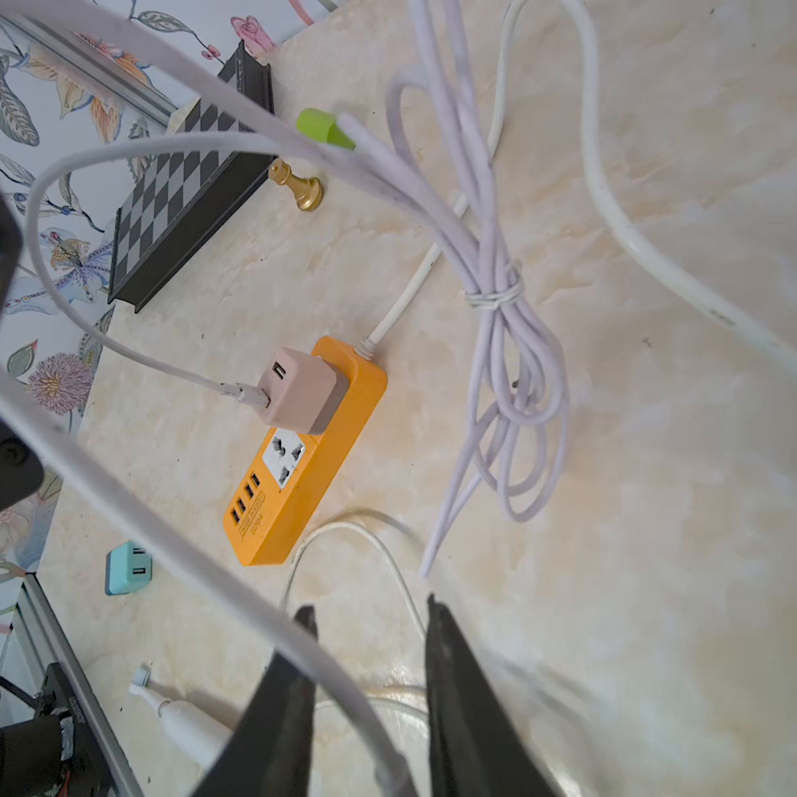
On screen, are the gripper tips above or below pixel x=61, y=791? In the photo, the gripper tips are above pixel x=61, y=791.
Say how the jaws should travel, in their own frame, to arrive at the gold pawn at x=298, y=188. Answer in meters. Move the gripper 0.065 meters left, 0.055 meters up and 0.353 meters forward.
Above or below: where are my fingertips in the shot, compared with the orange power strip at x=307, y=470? In the shot, the fingertips are below the orange power strip at x=307, y=470.
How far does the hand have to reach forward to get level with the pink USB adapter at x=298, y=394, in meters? Approximately 0.166 meters.
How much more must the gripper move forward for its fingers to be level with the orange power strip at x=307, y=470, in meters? Approx. 0.176 meters.
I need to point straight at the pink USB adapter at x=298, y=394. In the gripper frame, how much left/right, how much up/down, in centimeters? You'd move 4.3 centimeters left and 3.3 centimeters down.
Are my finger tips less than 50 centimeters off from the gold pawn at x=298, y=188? Yes
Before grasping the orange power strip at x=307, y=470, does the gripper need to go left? Yes
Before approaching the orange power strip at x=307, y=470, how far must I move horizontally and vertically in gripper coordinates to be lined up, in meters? Shift 0.044 meters left and 0.092 meters down.
